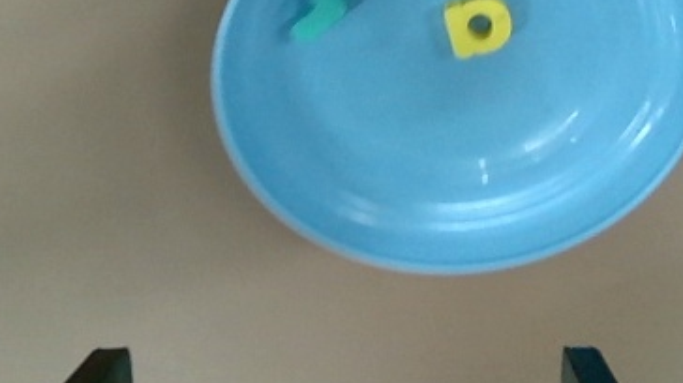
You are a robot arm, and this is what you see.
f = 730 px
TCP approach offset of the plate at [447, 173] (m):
0.165
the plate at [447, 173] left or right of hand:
right
